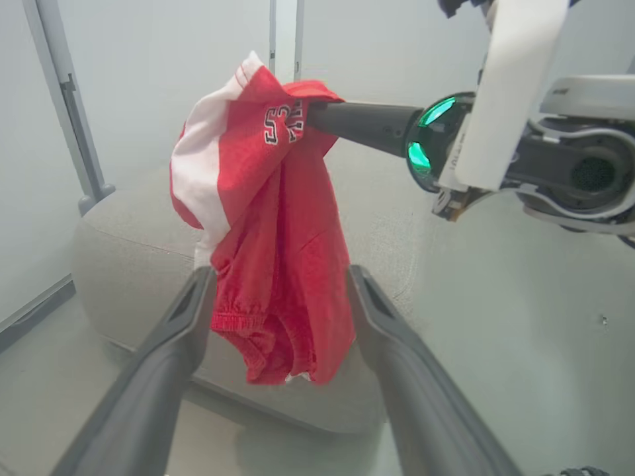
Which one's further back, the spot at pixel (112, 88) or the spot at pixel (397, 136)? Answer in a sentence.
I'd go with the spot at pixel (112, 88).
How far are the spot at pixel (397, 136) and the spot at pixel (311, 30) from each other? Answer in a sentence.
I get 55.3 inches.
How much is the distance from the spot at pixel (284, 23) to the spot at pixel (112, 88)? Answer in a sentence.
It's about 35.6 inches.
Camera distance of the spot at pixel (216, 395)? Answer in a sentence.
It's about 23.7 inches away.
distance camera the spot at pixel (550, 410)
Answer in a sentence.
It's about 25.1 inches away.
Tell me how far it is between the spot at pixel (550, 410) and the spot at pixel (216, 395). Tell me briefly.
Straight line: 25.8 inches.
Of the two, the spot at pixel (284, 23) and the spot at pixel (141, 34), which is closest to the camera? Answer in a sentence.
It looks like the spot at pixel (141, 34) is nearer.
